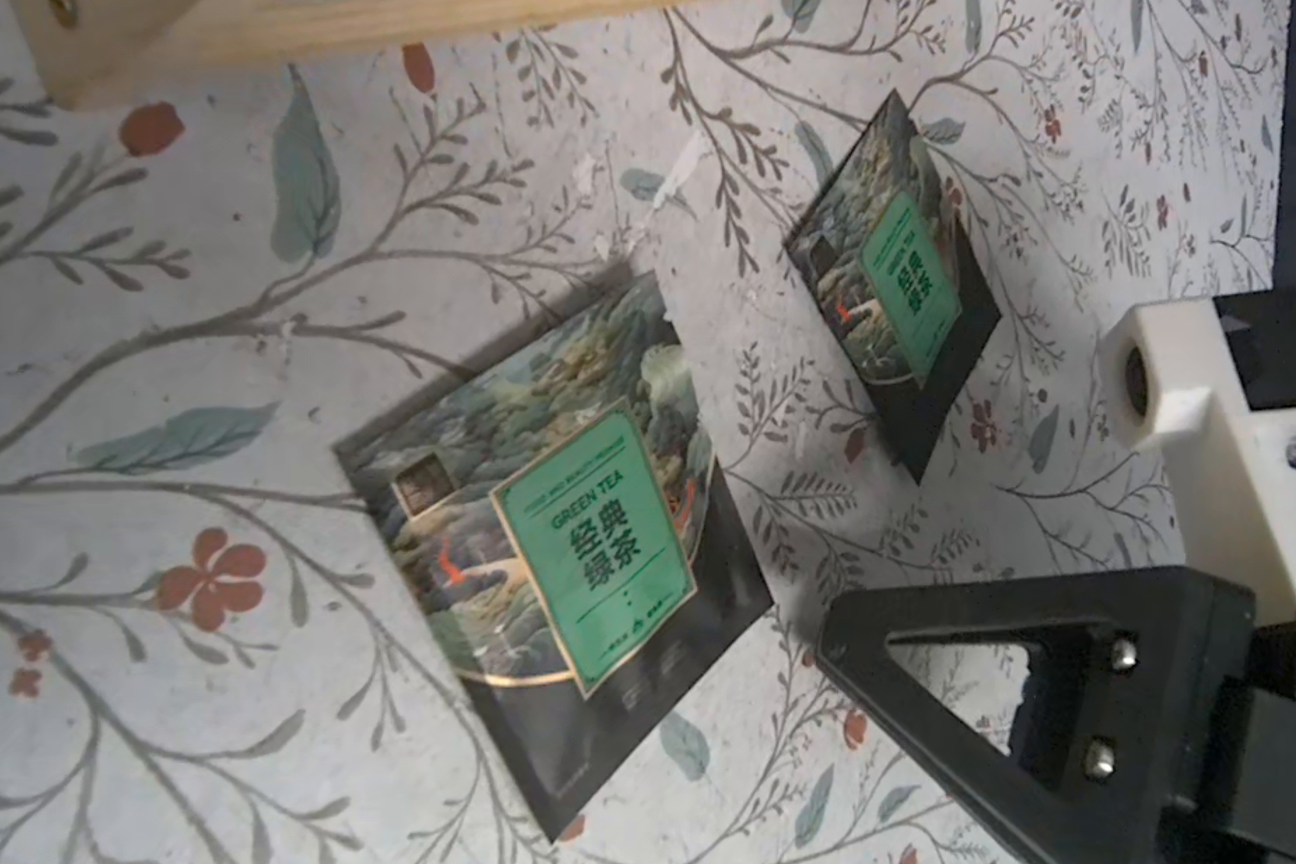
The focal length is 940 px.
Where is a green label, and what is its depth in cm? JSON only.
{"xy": [584, 509], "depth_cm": 20.1}
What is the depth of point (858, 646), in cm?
21.6
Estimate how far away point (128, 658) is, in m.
0.14
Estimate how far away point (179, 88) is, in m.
0.15
